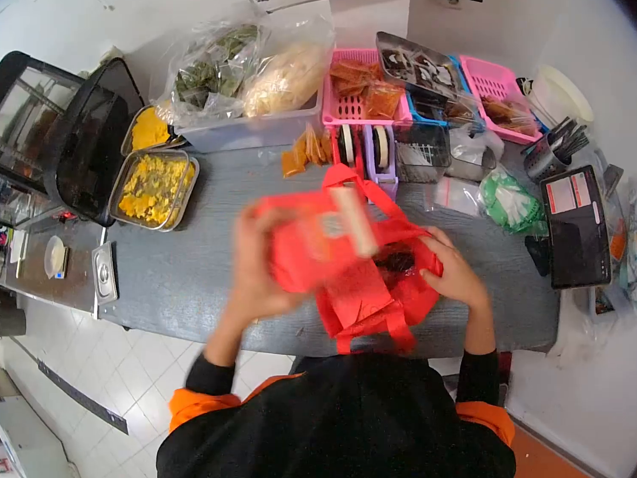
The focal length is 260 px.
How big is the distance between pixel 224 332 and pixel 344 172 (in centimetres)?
33.3

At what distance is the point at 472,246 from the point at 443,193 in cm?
12.7

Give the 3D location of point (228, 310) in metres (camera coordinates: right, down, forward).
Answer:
(-0.095, 0.075, 0.258)

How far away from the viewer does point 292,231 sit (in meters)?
0.234

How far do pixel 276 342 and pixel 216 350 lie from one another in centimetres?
24.5

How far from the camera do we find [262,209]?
9.21 inches

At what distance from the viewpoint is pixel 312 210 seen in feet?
0.811

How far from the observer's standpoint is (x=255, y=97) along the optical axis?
1.486ft

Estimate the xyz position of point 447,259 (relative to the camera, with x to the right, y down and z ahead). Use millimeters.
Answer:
(178, 26, 330)

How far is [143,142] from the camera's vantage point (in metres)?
0.626

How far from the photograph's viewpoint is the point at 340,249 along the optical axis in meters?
0.252

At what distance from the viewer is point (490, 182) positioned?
50.0 centimetres

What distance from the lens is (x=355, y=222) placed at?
0.268 m

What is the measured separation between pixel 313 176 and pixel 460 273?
37.5 cm

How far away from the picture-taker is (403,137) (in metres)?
0.563

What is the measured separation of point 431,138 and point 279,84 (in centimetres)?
36.9

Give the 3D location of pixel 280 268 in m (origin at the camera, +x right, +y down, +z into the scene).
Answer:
(-0.034, 0.027, 0.232)
